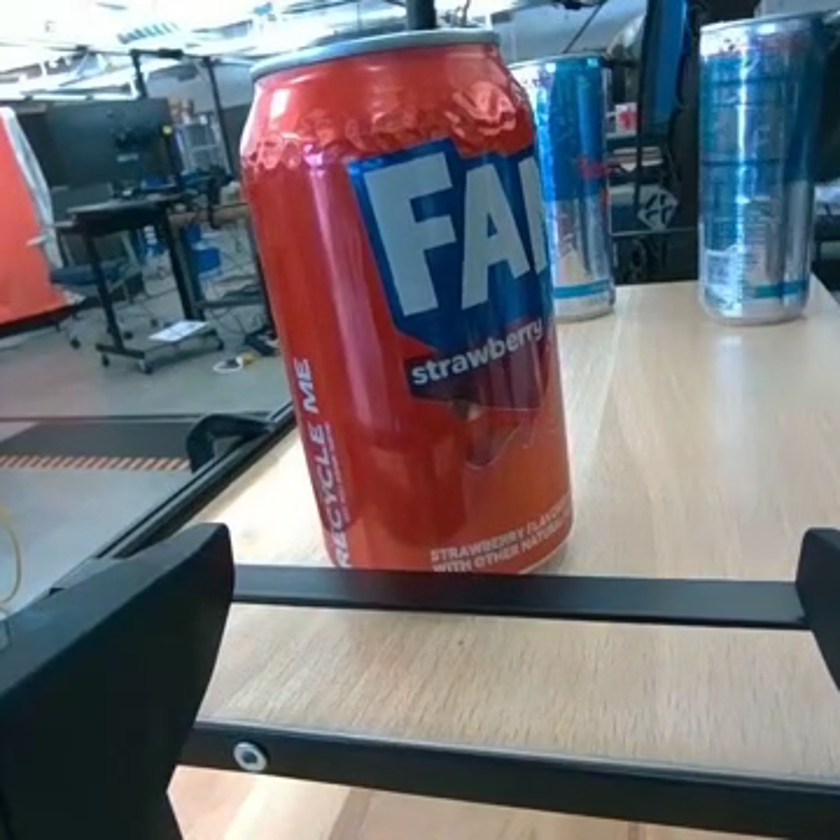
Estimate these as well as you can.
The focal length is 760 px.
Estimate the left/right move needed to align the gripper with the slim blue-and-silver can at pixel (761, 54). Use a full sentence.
Taken left-right from the claw, the slim blue-and-silver can at pixel (761, 54) is located 129 mm right.
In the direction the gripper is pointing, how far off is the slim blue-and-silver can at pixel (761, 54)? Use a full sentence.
Projected onto the approach axis, the distance from the fingertips to the slim blue-and-silver can at pixel (761, 54) comes to 278 mm.
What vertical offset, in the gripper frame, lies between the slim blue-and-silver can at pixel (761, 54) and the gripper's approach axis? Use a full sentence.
On the wrist cam picture, the slim blue-and-silver can at pixel (761, 54) is away from where the fingers aim, vertically, by 98 mm up.
